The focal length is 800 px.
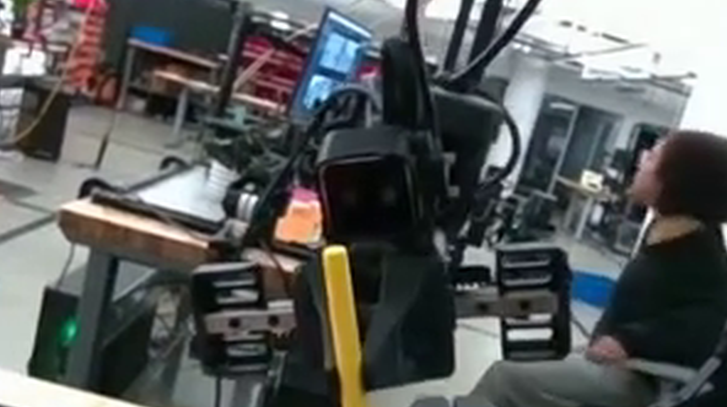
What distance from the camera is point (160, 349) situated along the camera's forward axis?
8.180 ft

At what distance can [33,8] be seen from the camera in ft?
16.863

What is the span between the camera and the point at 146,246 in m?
1.712

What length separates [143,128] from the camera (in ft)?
17.696

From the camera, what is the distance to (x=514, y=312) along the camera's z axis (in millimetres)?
404

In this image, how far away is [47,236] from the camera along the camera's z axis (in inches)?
163.66

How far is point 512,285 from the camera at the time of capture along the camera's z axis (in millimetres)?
409

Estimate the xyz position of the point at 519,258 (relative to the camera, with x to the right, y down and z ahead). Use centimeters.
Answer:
(8.2, 3.0, 41.3)

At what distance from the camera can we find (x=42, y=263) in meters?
3.754

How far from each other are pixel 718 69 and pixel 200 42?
3133 mm

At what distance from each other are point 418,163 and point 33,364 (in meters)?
2.025

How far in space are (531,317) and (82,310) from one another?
159.9 centimetres

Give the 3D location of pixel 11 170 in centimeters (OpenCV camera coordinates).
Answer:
(-222.8, -19.6, 515.6)

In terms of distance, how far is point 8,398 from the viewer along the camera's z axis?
0.796 meters

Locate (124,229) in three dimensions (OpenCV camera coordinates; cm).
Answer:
(-50.7, 5.9, 171.1)
